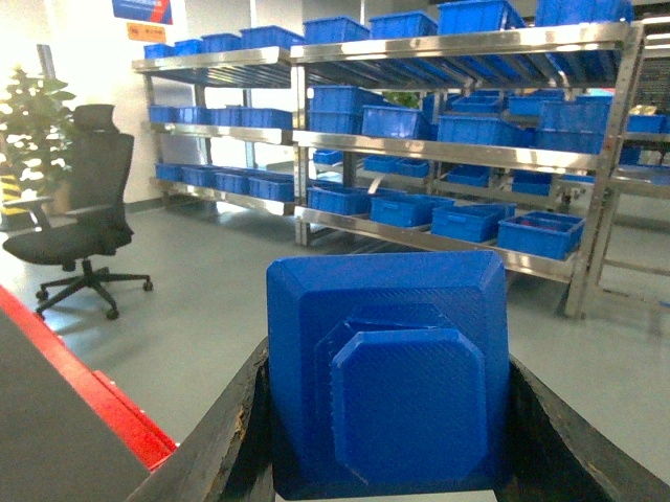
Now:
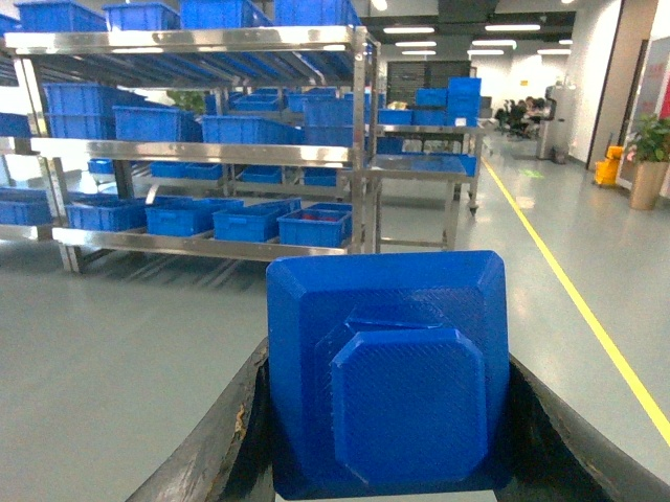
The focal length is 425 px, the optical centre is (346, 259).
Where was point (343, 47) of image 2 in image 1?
[613, 46]
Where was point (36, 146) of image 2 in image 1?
[296, 137]
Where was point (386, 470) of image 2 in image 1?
on the gripper
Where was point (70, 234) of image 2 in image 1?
[308, 213]
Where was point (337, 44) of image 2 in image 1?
[606, 42]
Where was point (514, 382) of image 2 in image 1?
on the gripper
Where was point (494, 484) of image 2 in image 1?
on the gripper
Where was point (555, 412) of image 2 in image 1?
on the gripper
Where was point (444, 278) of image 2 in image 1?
on the gripper
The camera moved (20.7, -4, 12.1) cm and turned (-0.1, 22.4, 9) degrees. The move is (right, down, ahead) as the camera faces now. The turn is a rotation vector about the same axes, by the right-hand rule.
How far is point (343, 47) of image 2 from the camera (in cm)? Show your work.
In image 1: (613, 46)
Lens distortion: small
Without the rotation = (613, 46) rotated by (0.1, -22.4, -9) degrees = (390, 51)
Disparity in x = 390 - 343 = 47 px
Pixels from centre = 390 - 346 = 44 px
Depth = (focal length * move right - pixels from centre * move ahead) / disparity = (425 * 20.7 - 44 * 12.1) / 47 = (8797.5 - 532.4) / 47 = 8265.1 / 47 = 175.9 cm
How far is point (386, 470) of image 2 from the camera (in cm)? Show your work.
In image 1: it moves with the camera, so can't triangulate
Estimated depth: about 7.2 cm
